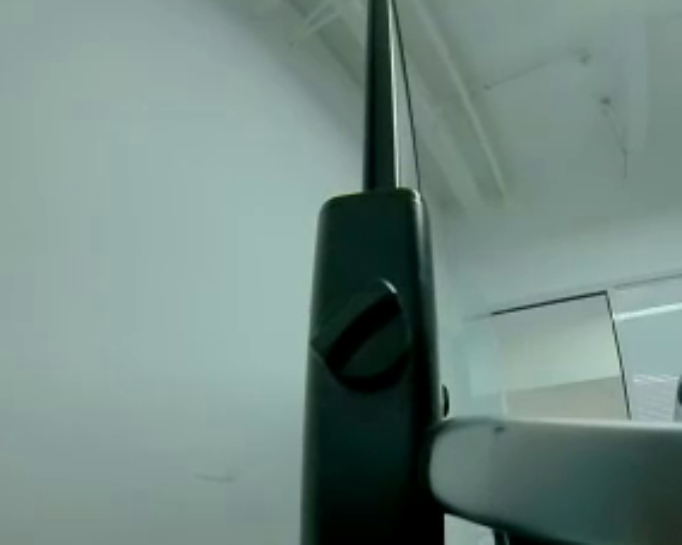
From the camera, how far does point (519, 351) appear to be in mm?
2318

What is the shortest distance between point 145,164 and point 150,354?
481 millimetres

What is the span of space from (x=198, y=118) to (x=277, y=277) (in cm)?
54.2

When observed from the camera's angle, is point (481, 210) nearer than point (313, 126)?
No

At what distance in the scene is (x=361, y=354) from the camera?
9.2 centimetres

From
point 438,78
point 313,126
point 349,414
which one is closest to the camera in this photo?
point 349,414

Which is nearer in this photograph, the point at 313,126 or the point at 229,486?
the point at 229,486

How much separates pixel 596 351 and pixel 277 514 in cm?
221.9

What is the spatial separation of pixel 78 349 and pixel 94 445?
0.603 feet

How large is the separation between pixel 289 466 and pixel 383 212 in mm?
977

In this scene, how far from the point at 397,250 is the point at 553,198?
9.968 ft

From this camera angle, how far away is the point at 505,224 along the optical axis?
277.3cm

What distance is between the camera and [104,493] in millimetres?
525

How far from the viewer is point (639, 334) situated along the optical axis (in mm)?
1890

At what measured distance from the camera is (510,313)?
2470mm

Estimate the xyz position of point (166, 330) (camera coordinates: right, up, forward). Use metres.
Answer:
(-0.395, -0.112, 0.794)

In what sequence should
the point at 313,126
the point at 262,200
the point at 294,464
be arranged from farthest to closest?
the point at 313,126 > the point at 262,200 > the point at 294,464

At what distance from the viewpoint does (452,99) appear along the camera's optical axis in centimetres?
235.0

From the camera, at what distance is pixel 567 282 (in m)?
2.315

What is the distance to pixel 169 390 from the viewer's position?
28.86 inches

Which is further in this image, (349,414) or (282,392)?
(282,392)

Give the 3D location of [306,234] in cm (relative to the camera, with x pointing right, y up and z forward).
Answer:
(-12.6, 14.1, 138.7)

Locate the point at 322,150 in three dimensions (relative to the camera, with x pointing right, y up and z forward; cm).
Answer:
(-8.3, 55.1, 170.8)
